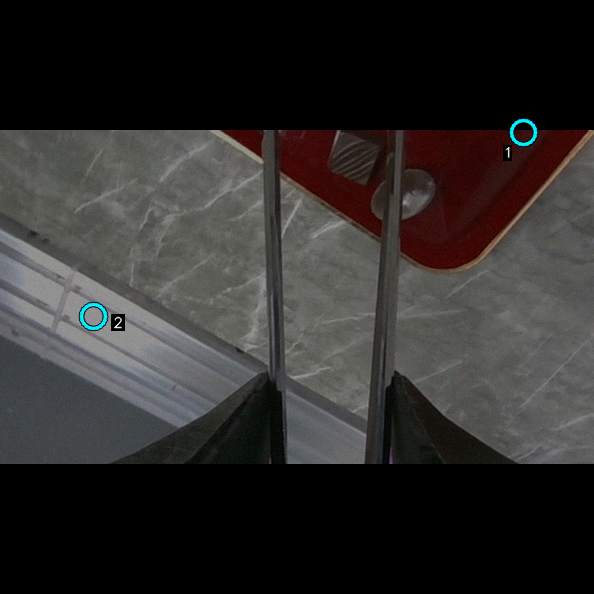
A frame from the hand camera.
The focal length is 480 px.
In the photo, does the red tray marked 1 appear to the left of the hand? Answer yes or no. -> No.
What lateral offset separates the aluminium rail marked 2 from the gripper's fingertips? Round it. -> 18 cm left.
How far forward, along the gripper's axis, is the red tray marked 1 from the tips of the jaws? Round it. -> 16 cm.
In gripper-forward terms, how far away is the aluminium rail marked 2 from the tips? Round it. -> 14 cm.
